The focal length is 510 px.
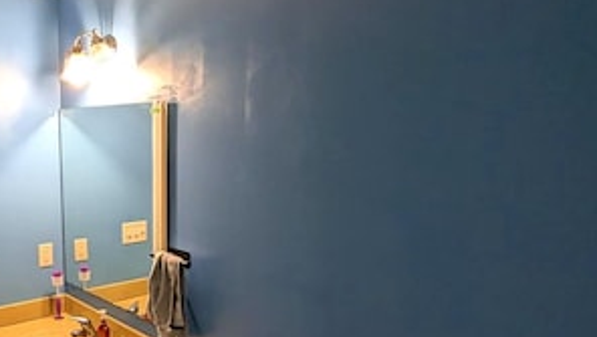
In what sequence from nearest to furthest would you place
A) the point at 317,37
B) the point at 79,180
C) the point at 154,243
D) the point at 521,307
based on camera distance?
the point at 521,307 < the point at 317,37 < the point at 154,243 < the point at 79,180

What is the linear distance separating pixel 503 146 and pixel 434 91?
0.63ft

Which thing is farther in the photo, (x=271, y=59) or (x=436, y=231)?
(x=271, y=59)

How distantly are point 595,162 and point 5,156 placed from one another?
7.26 ft

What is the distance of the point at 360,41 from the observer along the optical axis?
1399 millimetres

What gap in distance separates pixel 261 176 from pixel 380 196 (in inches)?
16.1

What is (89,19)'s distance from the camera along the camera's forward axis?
7.22ft

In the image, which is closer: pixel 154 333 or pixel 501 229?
pixel 501 229

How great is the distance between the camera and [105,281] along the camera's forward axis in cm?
220

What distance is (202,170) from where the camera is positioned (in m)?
1.80

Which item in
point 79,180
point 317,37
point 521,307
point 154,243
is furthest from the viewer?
point 79,180

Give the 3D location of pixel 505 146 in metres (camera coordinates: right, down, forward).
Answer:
(0.39, -0.04, 1.20)

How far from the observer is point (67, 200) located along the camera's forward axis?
240 centimetres

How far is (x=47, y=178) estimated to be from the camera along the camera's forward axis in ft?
7.78

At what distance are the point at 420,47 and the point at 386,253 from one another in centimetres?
49

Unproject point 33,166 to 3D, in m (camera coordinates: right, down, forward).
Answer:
(-1.32, -0.02, 2.31)

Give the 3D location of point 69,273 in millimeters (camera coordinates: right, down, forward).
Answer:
(-1189, 544, 2413)

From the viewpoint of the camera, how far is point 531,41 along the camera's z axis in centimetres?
117

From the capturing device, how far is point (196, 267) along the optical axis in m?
1.84

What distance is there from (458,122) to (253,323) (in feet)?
2.87

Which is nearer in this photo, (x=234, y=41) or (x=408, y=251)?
(x=408, y=251)

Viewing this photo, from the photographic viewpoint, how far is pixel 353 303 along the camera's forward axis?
4.68 ft

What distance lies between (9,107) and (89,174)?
1.67 feet
